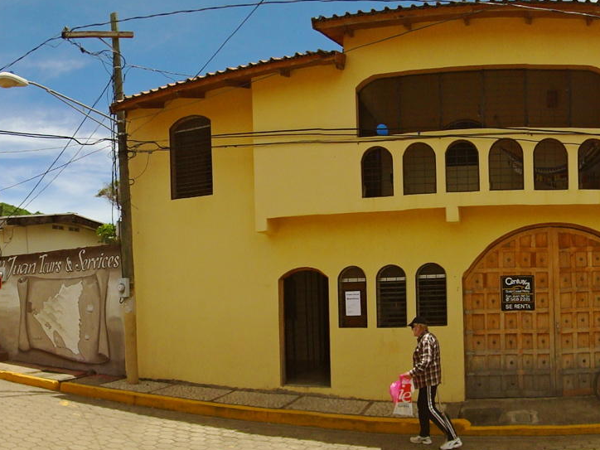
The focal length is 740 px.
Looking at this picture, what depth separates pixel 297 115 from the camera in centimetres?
1148

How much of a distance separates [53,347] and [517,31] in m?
10.9

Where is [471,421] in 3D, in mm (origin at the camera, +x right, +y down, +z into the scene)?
(2226, 2577, 9534)

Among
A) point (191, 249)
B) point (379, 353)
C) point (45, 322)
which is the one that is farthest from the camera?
point (45, 322)

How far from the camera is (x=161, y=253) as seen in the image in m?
13.7

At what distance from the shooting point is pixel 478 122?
418 inches

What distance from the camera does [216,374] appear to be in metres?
12.8

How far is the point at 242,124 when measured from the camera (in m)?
12.5

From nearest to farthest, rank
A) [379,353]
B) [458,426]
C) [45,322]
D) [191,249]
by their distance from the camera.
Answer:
[458,426] < [379,353] < [191,249] < [45,322]

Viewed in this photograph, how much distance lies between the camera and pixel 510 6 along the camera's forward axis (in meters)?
9.79

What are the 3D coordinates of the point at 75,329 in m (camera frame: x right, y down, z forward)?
(-4.00, 1.94, 15.36)

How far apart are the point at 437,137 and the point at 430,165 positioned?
0.62 meters

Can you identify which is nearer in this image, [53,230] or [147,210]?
[147,210]

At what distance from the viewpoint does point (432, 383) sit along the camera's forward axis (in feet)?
28.1

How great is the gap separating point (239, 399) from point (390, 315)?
99.8 inches

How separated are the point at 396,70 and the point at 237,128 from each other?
3035mm

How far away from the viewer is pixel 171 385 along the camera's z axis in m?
13.1

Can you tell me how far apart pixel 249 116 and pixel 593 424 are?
709 cm

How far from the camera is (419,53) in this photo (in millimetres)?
10607

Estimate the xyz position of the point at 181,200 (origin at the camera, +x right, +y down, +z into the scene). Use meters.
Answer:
(-1.87, -0.41, 13.35)

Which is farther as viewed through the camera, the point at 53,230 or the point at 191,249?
the point at 53,230

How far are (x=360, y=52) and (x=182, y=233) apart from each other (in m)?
4.50

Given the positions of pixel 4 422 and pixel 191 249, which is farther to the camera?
pixel 191 249
